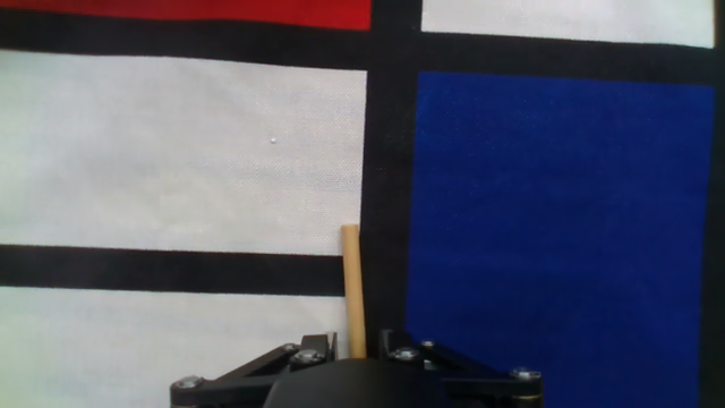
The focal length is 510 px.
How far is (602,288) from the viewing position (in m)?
0.272

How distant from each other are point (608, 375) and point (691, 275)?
0.228 feet

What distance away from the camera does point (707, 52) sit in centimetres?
27.7

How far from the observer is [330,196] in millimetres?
266

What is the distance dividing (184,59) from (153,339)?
0.470 feet

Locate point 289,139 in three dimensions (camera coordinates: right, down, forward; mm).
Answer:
(-40, -31, 266)

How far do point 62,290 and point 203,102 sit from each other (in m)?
0.118

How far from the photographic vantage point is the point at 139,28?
0.263 m

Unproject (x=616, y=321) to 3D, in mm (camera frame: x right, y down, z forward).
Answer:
(133, 64, 272)

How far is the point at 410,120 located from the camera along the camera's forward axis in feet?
0.883

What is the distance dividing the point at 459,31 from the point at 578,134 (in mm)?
84

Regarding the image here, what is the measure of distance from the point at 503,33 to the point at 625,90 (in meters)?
0.072

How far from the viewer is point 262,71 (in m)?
0.266

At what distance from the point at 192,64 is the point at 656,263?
0.265m

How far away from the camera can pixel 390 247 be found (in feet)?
0.877

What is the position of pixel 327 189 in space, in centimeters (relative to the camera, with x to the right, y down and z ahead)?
(-2.0, -0.5, 26.6)

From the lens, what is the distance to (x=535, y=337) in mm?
270

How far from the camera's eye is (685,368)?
0.896ft
